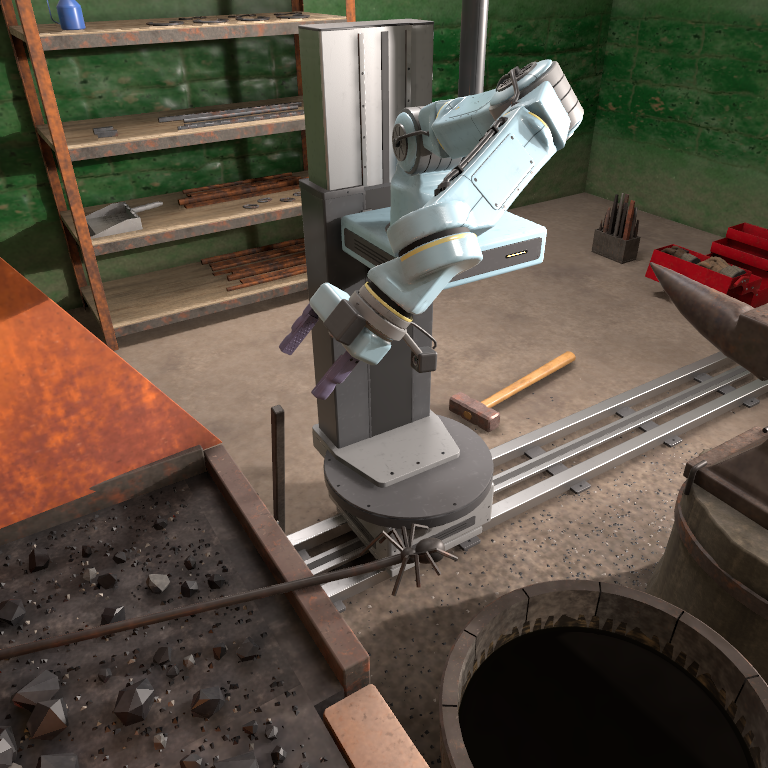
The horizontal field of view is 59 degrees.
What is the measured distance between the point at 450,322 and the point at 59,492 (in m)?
2.26

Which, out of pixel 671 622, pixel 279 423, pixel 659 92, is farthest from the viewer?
pixel 659 92

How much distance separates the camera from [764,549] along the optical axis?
1.27 meters

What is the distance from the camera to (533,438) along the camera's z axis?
2.15 metres

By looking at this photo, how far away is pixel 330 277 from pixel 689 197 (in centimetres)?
314.8

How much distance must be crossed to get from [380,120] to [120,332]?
5.706 ft

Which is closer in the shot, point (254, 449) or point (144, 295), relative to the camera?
point (254, 449)

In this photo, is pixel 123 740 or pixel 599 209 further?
pixel 599 209

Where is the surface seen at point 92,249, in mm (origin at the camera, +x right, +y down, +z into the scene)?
(-1093, -504, 2524)

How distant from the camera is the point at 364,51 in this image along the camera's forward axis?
51.35 inches

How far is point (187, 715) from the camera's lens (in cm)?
61.7

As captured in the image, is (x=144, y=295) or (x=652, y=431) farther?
(x=144, y=295)

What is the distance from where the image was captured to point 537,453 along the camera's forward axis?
212.7 centimetres

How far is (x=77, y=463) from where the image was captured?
2.652ft

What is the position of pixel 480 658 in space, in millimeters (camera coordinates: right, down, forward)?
(147, 419, 1027)

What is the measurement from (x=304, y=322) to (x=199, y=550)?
29.5 centimetres

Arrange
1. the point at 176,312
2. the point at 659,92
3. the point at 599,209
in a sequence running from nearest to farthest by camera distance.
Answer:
1. the point at 176,312
2. the point at 659,92
3. the point at 599,209

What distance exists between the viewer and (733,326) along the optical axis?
1332 millimetres

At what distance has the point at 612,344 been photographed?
9.003 feet

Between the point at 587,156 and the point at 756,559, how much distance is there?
12.045ft

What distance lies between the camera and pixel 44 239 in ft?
9.48

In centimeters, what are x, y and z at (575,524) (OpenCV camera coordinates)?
(53.3, 39.1, 187.5)

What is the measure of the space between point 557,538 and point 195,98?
2.40 m
